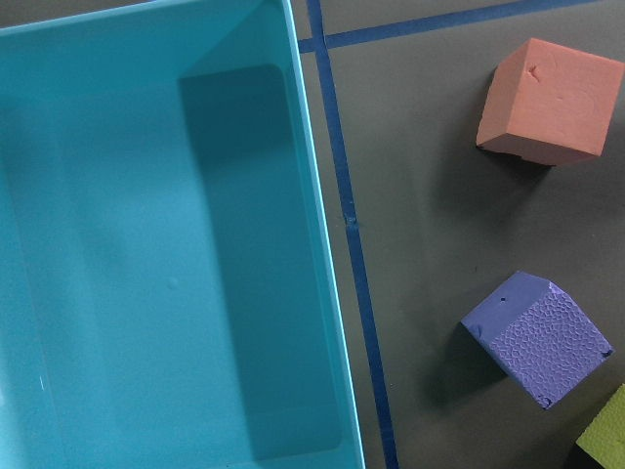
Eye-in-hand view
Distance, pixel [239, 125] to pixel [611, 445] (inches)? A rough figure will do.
about 14 in
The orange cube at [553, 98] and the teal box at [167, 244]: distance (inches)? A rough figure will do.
about 11 in
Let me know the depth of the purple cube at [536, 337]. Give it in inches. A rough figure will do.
about 12 in
